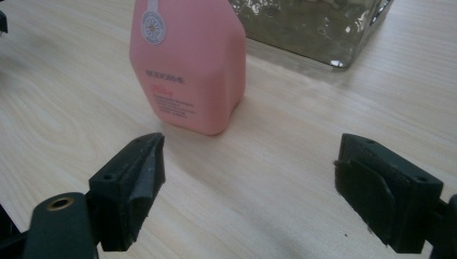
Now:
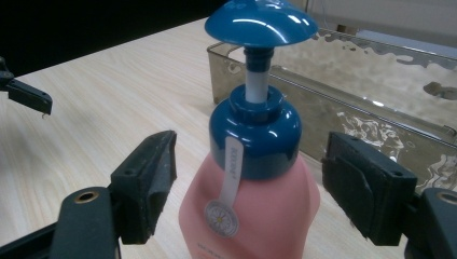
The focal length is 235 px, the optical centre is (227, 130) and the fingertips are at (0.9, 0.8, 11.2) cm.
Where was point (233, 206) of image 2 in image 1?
[158, 10]
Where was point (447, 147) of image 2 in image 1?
out of view
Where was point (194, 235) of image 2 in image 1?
[141, 63]
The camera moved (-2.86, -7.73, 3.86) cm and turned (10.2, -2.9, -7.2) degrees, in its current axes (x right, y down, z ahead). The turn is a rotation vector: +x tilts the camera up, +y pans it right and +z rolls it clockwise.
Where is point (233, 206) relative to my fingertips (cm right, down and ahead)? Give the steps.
In image 1: (158, 10)
Lens distortion: small
With the camera's turn undone = (158, 10) rotated by (-10.2, 2.9, 7.2) degrees = (187, 54)
Shift in y = 54 - 206 = -152 px
Pixels from centre = 54 - 130 = -76 px
Depth = (focal length * move down - pixels from centre * move ahead) / shift = (235 * (-7.73) - (-76) * 3.86) / (-152) = (-1816.55 - (-293.36)) / (-152) = -1523.19 / (-152) = 10.0 cm
Right of the camera = (x - centre x) * depth / focal length = (233 - 227) * 10.0 / 235 = 0.3 cm
Down from the camera = (y - centre y) * depth / focal length = (206 - 130) * 10.0 / 235 = 3.2 cm
Offset = (right, down, depth) - fingertips = (0.3, 3.2, 10.0) - (0.9, 0.8, 11.2) = (-0.6, 2.4, -1.2) cm
Would the fingertips close on that exact spot? no
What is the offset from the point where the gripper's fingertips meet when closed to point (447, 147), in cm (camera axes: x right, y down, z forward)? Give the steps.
In image 1: out of view, so can't triangulate
Depth ≈ 14.9 cm
Right of the camera ≈ 14.1 cm
Down from the camera ≈ 1.1 cm
Offset = (right, down, depth) - fingertips = (14.1, 1.1, 14.9) - (0.9, 0.8, 11.2) = (13.2, 0.3, 3.7) cm
Would the fingertips close on that exact spot? no
